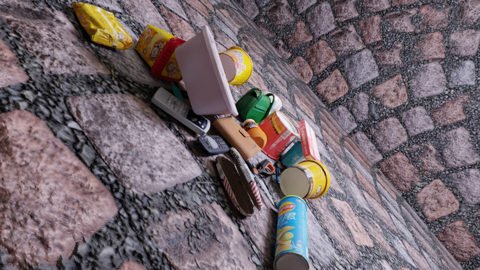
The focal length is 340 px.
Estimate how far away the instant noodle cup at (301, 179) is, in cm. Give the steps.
Edge pixels: (279, 179), (330, 179)
Actual size ≈ 14.4 cm
Size in the image = 330 - 279 = 51 px
Depth = focal length · actual size / size in the image = 340 · 14.4 / 51 = 96.0 cm
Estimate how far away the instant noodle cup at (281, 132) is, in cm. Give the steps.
Edge pixels: (289, 118), (261, 150)
Actual size ≈ 13.9 cm
Size in the image = √((289 - 261)² + (150 - 118)²) = 43 px
Depth = focal length · actual size / size in the image = 340 · 13.9 / 43 = 109.9 cm
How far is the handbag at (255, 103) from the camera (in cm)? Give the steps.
Edge pixels: (235, 104), (273, 104)
Actual size ≈ 12.5 cm
Size in the image = 273 - 235 = 38 px
Depth = focal length · actual size / size in the image = 340 · 12.5 / 38 = 111.8 cm
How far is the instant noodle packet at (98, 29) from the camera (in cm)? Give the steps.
Edge pixels: (72, 2), (132, 44)
Actual size ≈ 17.1 cm
Size in the image = √((132 - 72)² + (44 - 2)²) = 73 px
Depth = focal length · actual size / size in the image = 340 · 17.1 / 73 = 79.6 cm
